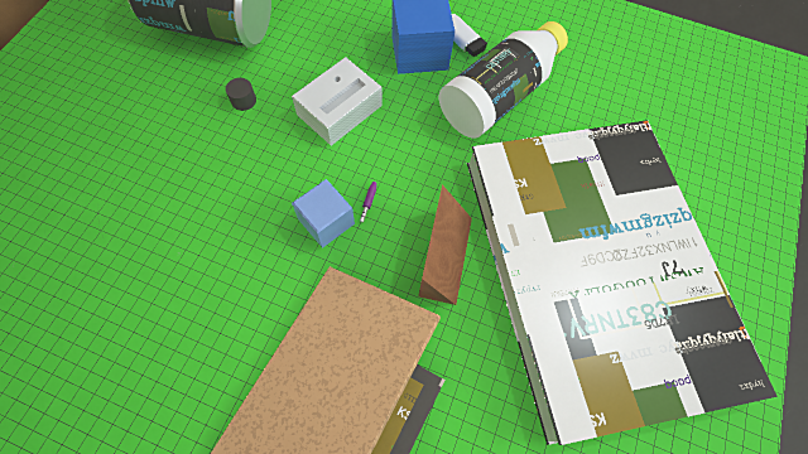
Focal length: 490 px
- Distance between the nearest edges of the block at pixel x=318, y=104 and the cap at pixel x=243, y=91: 0.04 meters
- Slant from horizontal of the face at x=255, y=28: 90 degrees
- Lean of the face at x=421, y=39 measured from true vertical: 2 degrees
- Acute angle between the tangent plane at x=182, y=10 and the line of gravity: 21 degrees
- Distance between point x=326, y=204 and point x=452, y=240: 0.10 meters
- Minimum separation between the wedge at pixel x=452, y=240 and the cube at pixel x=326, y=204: 0.07 meters
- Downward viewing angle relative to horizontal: 66 degrees
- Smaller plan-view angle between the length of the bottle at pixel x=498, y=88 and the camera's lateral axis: 44 degrees
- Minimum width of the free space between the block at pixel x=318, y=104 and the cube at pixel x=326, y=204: 0.05 meters
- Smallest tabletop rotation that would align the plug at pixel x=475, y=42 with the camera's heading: 42 degrees
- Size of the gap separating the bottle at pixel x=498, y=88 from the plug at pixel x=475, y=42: 0.02 meters
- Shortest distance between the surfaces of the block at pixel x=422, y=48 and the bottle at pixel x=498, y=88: 0.03 meters
